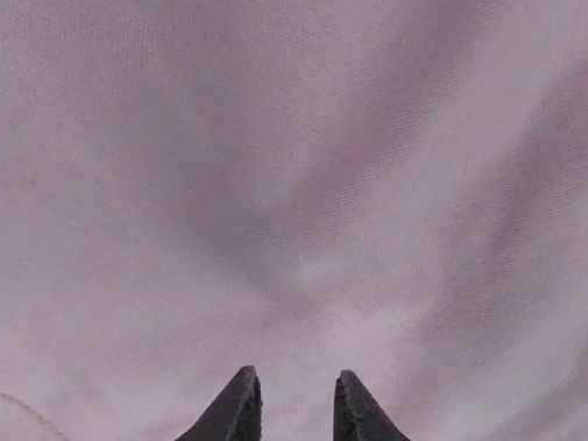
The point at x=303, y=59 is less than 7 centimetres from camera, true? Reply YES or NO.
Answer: NO.
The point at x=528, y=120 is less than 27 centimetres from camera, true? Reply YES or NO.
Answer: YES.
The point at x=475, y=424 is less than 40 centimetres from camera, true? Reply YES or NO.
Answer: YES.
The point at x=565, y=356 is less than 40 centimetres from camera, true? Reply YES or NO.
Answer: YES.
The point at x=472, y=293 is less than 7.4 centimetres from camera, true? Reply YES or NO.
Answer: NO.
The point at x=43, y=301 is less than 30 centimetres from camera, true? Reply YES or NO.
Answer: YES.
